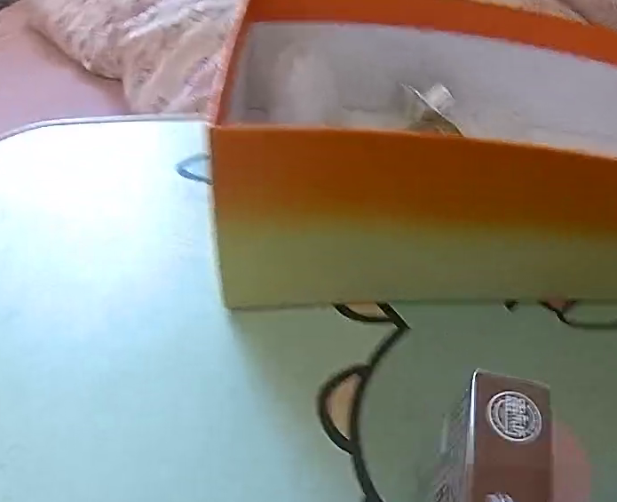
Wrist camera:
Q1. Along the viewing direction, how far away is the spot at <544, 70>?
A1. 0.252 meters

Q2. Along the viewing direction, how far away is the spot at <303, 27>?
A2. 0.237 meters

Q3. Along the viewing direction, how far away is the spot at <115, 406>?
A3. 0.153 meters

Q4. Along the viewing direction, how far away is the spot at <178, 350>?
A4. 0.168 meters

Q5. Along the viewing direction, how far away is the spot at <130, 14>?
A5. 0.593 meters

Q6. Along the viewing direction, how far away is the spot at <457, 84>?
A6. 0.258 meters

